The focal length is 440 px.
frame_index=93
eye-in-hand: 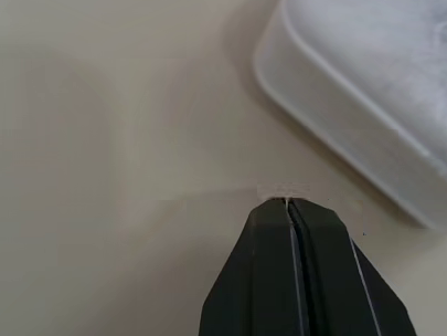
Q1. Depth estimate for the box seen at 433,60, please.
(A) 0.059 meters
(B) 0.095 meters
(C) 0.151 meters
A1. (B)

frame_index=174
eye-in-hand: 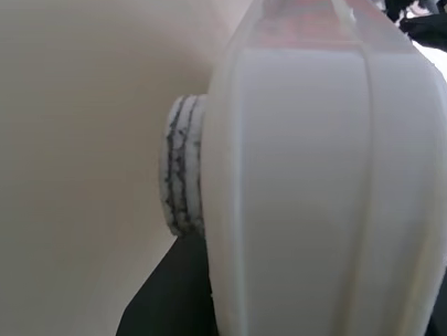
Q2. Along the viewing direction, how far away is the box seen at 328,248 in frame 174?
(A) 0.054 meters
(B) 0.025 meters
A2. (A)

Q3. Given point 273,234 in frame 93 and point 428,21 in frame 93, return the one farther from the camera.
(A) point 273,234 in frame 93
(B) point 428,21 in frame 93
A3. (B)

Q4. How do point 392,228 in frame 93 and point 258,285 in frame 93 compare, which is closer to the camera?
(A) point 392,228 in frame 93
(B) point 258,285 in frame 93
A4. (B)

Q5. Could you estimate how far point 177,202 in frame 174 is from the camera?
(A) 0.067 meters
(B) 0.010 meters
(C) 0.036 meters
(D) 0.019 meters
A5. (A)

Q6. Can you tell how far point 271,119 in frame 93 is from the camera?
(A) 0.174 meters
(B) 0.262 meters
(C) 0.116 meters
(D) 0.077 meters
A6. (C)

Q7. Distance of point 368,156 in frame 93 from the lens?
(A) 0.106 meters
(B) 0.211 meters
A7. (A)

